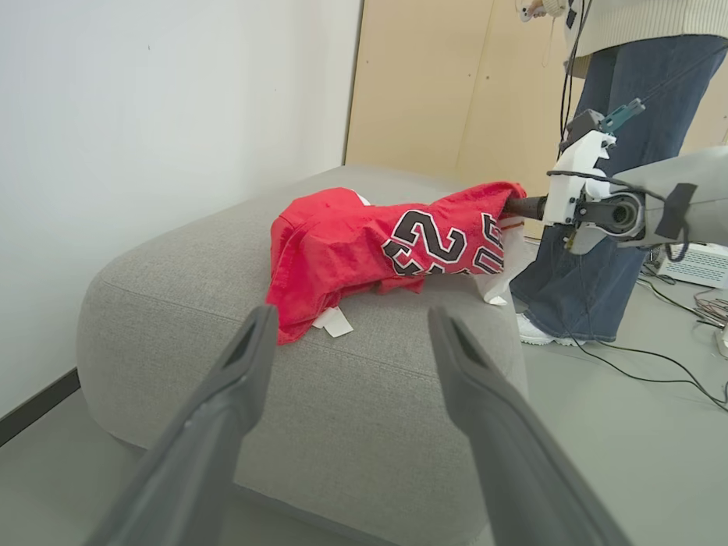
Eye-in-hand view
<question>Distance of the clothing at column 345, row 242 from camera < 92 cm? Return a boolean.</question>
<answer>true</answer>
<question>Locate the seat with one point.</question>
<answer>column 345, row 398</answer>
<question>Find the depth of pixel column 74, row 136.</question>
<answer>I'd estimate 57.7 cm.</answer>
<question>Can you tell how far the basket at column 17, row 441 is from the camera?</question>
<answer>I don't see the basket anywhere in the frame.</answer>
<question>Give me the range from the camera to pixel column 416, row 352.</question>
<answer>I'd estimate 39.5 cm.</answer>
